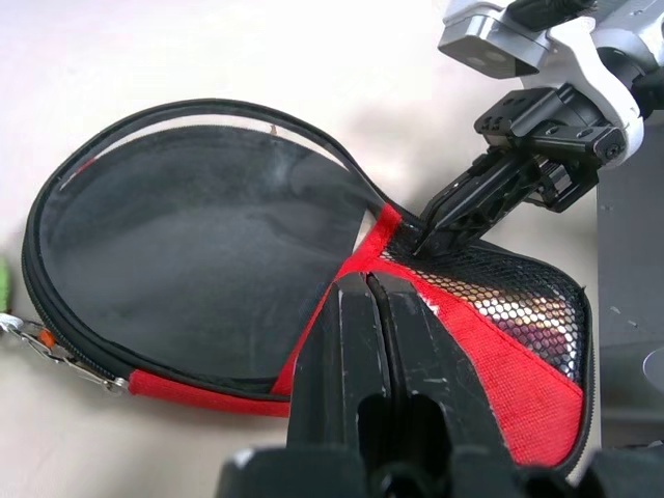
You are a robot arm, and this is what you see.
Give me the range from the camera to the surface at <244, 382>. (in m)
Approx. 0.168 meters
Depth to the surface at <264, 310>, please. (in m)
Approx. 0.193 meters
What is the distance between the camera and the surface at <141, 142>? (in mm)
Approx. 218 millimeters
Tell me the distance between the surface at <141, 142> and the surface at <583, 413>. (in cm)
Approx. 24.8 centimeters
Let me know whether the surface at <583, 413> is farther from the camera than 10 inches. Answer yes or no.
No
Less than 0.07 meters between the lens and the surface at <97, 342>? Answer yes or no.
No
